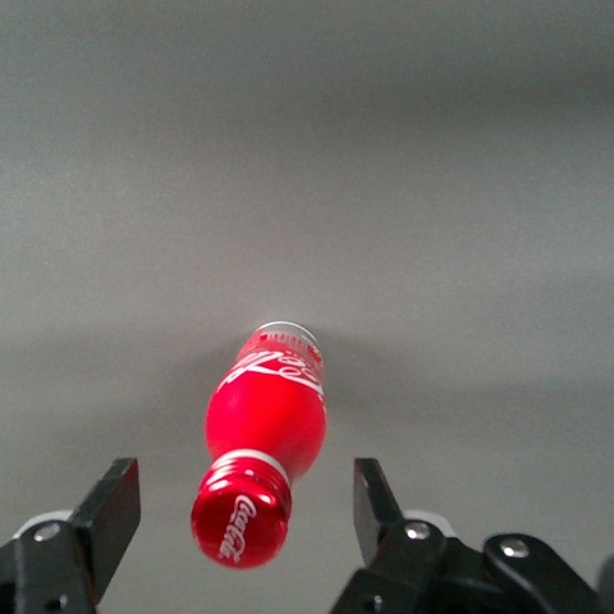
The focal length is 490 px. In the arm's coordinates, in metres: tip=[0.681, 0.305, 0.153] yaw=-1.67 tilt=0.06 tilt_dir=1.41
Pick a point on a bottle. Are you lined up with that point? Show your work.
Bottle: pixel (255, 472)
Spot straight below the gripper: (239, 477)
Error right in the picture ≈ 0.006 m
Error up in the picture ≈ 0.005 m
Picture right, in the arm's axes = (cos(yaw), sin(yaw)) = (cos(-1.67), sin(-1.67)) = (-0.099, -0.995)
Picture up, in the arm's axes = (-sin(yaw), cos(yaw)) = (0.995, -0.099)
Move = error right · picture right + error up · picture up = 0.006 · (-0.099, -0.995) + 0.005 · (0.995, -0.099) = (0.004, -0.006) m
Goal = tip + move = (0.681, 0.305) + (0.004, -0.006) = (0.685, 0.299) m
Distance to move = √(0.004² + (-0.006)²) = 0.007 m
Lined up (within 0.02 m)? 0.007 < 0.02, so yes
